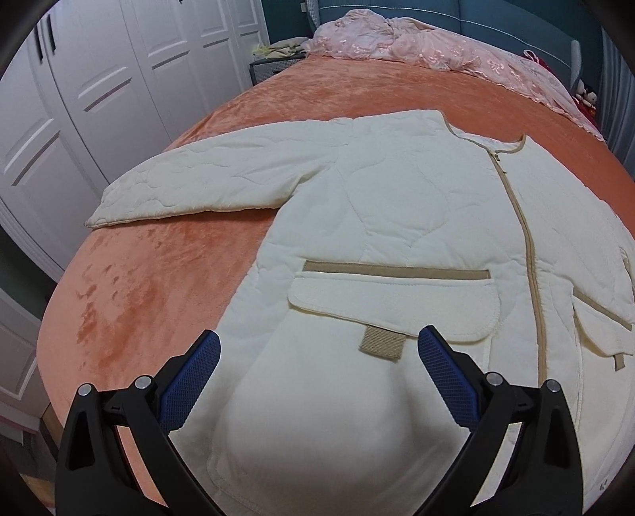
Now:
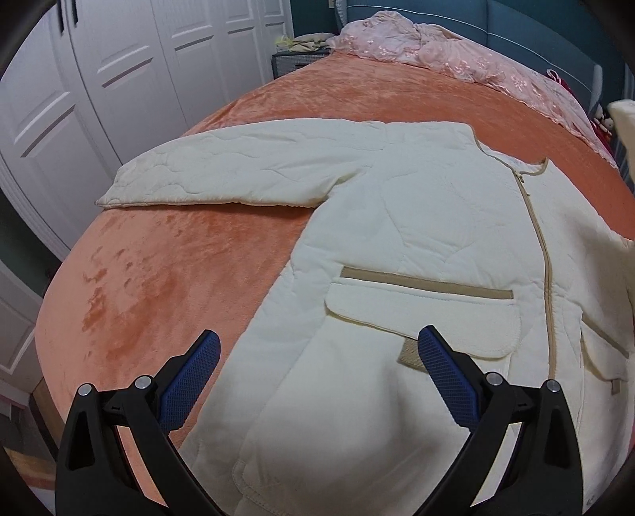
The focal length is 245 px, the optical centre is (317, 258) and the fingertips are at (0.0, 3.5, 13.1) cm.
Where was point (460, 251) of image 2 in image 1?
[428, 234]
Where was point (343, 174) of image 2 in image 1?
[306, 172]
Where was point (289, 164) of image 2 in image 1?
[256, 169]
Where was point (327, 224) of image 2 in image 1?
[290, 221]
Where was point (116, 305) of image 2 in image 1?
[105, 317]
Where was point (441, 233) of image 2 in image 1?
[407, 219]
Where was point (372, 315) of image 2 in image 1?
[334, 306]
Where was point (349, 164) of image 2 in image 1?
[312, 162]
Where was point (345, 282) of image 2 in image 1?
[307, 275]
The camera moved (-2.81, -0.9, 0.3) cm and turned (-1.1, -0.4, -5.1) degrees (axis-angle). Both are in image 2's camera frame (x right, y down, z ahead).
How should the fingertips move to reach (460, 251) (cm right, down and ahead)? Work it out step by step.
Match in image 1: (428, 234)
Lens distortion: too large to triangulate
Depth ≈ 18.7 cm
Right of the camera ≈ 12.5 cm
Down from the camera ≈ -0.6 cm
From the fingertips = (right, down, depth) − fingertips = (12.5, -0.6, 18.7) − (0.0, 3.5, 13.1) = (12.5, -4.1, 5.6) cm
Between the fingers? no
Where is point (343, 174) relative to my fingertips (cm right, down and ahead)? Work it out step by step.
Match in image 1: (306, 172)
Lens distortion: small
Corrected for the turn = (306, 172) rotated by (1.1, 0.4, 5.1) degrees = (316, 166)
Parallax in x = 316 − 343 = -27 px
Pixels from centre = 316 − 317 = -1 px
Depth = (focal length × move right − pixels from centre × move ahead) ÷ parallax = (245 × (-2.81) − (-1) × 0.3) ÷ (-27) = (-688.45 − (-0.3)) ÷ (-27) = -688.15 ÷ (-27) = 25.5 cm
Right of the camera ≈ 2.9 cm
Down from the camera ≈ -9.1 cm
From the fingertips = (right, down, depth) − fingertips = (2.9, -9.1, 25.5) − (0.0, 3.5, 13.1) = (2.9, -12.6, 12.4) cm
Between the fingers? no
